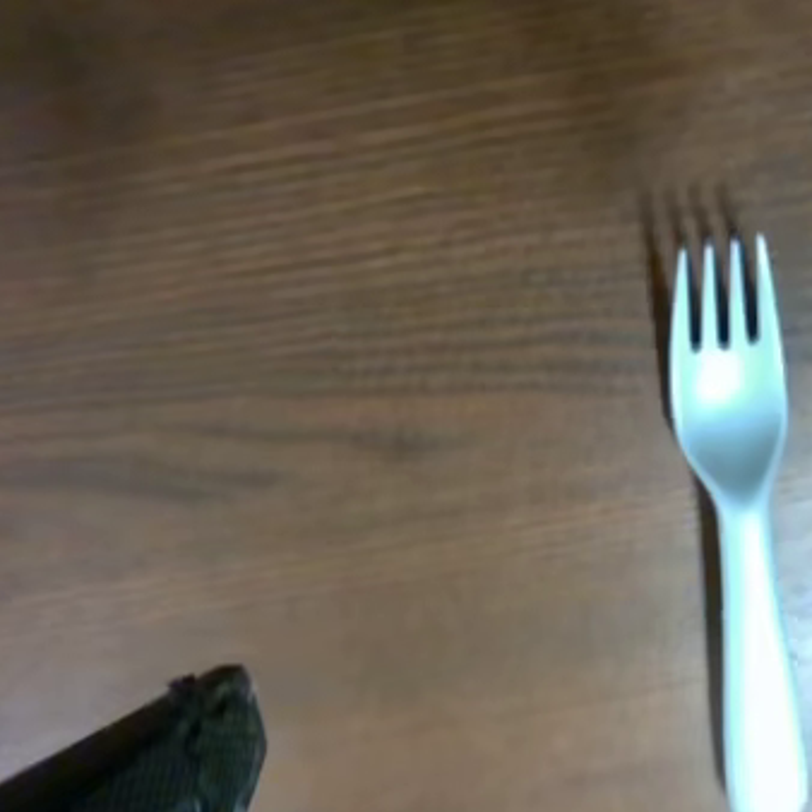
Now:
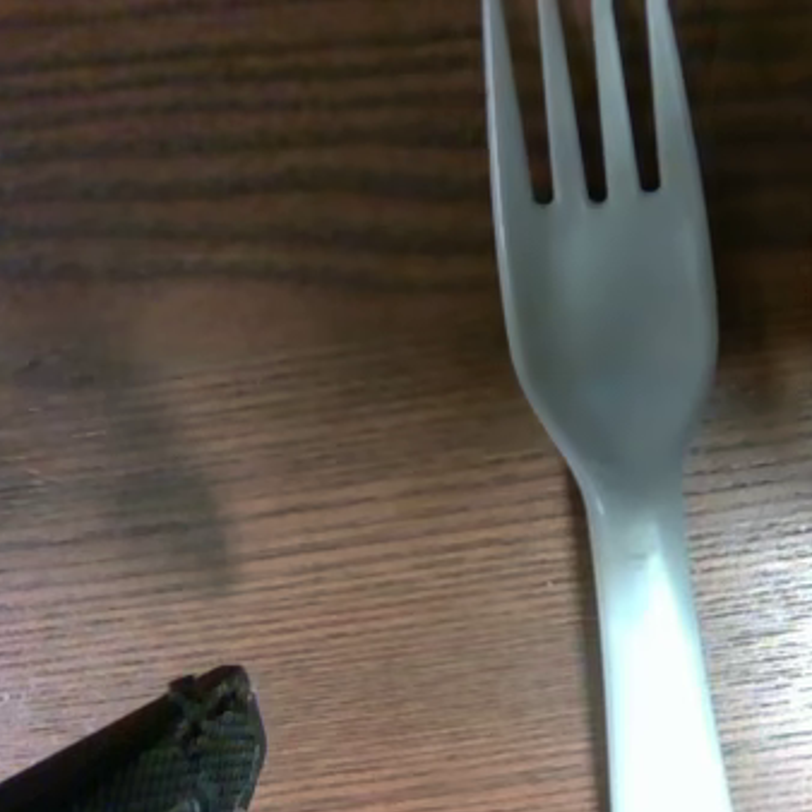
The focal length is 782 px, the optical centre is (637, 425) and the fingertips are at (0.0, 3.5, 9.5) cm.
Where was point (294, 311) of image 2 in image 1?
[545, 407]
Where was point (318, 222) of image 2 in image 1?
[565, 359]
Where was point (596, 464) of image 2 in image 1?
[725, 492]
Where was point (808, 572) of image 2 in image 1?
out of view
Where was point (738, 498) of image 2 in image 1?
[796, 505]
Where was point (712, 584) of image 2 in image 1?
[782, 559]
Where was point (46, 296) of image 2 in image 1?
[411, 404]
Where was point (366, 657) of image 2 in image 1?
[572, 610]
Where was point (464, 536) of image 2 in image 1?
[637, 534]
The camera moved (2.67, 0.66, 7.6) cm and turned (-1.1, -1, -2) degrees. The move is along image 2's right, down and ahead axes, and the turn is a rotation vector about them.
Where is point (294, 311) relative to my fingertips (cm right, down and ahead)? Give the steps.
In image 1: (545, 407)
Lens distortion: small
With the camera's turn undone = (545, 407) rotated by (1.1, 1, 2) degrees = (560, 389)
Parallax in x = 560 - 294 = 266 px
Pixels from centre = 560 - 637 = -77 px
Depth = (focal length × move right - pixels from centre × move ahead) / parallax = (782 × 2.67 - (-77) × 7.6) / 266 = (2087.94 - (-585.2)) / 266 = 2673.14 / 266 = 10.0 cm
Right of the camera = (x - centre x) × depth / focal length = (294 - 637) × 10.0 / 782 = -4.4 cm
Down from the camera = (y - centre y) × depth / focal length = (311 - 425) × 10.0 / 782 = -1.5 cm
From the fingertips = (right, down, depth) - fingertips = (-4.4, -1.5, 10.0) - (0.0, 3.5, 9.5) = (-4.4, -5.0, 0.5) cm
Is that point where the fingertips would close? no
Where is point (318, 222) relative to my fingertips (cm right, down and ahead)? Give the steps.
In image 1: (565, 359)
Lens distortion: small
With the camera's turn undone = (565, 359) rotated by (1.1, 1, 2) degrees = (581, 342)
Parallax in x = 581 - 318 = 263 px
Pixels from centre = 581 - 637 = -56 px
Depth = (focal length × move right - pixels from centre × move ahead) / parallax = (782 × 2.67 - (-56) × 7.6) / 263 = (2087.94 - (-425.6)) / 263 = 2513.54 / 263 = 9.6 cm
Right of the camera = (x - centre x) × depth / focal length = (318 - 637) × 9.6 / 782 = -3.9 cm
Down from the camera = (y - centre y) × depth / focal length = (222 - 425) × 9.6 / 782 = -2.5 cm
From the fingertips = (right, down, depth) - fingertips = (-3.9, -2.5, 9.6) - (0.0, 3.5, 9.5) = (-3.9, -6.0, 0.1) cm
Is that point where the fingertips would close? no
